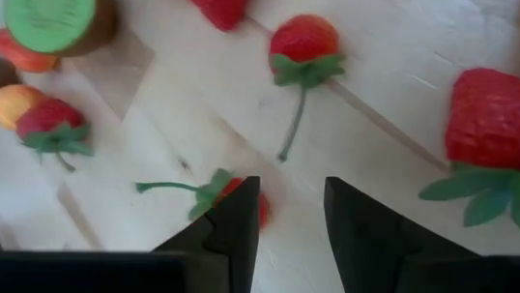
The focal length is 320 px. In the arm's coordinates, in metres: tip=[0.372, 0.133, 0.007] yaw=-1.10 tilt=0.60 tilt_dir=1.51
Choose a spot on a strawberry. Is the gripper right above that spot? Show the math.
Strawberry: at (509, 119)
Spot straight below the gripper: (313, 180)
Offset right in the image ≈ 0.058 m
Offset up in the image ≈ 0.026 m
Image right, in the arm's axes = (cos(yaw), sin(yaw)) = (cos(-1.10), sin(-1.10)) = (0.454, -0.891)
Image up, in the arm's axes = (-sin(yaw), cos(yaw)) = (0.891, 0.454)
Move = offset right × image right + offset up × image up = 0.058 × (0.454, -0.891) + 0.026 × (0.891, 0.454) = (0.049, -0.040) m
Goal = tip + move = (0.372, 0.133) + (0.049, -0.040) = (0.421, 0.093) m
Length of the move = √(0.049² + (-0.040)²) = 0.063 m
Lined up (within 0.02 m)? 0.063 ≥ 0.02, so no
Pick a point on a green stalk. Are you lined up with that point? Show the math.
Green stalk: at (210, 192)
Spot straight below the gripper: (313, 180)
Offset right in the image ≈ -0.041 m
Offset up in the image ≈ -0.007 m
Image right, in the arm's axes = (cos(yaw), sin(yaw)) = (cos(-1.10), sin(-1.10)) = (0.454, -0.891)
Image up, in the arm's axes = (-sin(yaw), cos(yaw)) = (0.891, 0.454)
Move = offset right × image right + offset up × image up = -0.041 × (0.454, -0.891) + (-0.007) × (0.891, 0.454) = (-0.025, 0.033) m
Goal = tip + move = (0.372, 0.133) + (-0.025, 0.033) = (0.347, 0.166) m
Length of the move = √((-0.025)² + 0.033²) = 0.041 m
Lined up (within 0.02 m)? 0.041 ≥ 0.02, so no
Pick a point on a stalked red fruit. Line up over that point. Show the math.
Stalked red fruit: at (303, 43)
Spot straight below the gripper: (313, 180)
Offset right in the image ≈ 0.002 m
Offset up in the image ≈ 0.051 m
Image right, in the arm's axes = (cos(yaw), sin(yaw)) = (cos(-1.10), sin(-1.10)) = (0.454, -0.891)
Image up, in the arm's axes = (-sin(yaw), cos(yaw)) = (0.891, 0.454)
Move = offset right × image right + offset up × image up = 0.002 × (0.454, -0.891) + 0.051 × (0.891, 0.454) = (0.046, 0.021) m
Goal = tip + move = (0.372, 0.133) + (0.046, 0.021) = (0.418, 0.154) m
Length of the move = √(0.046² + 0.021²) = 0.051 m
Lined up before moving (within 0.02 m)? 0.051 ≥ 0.02, so no
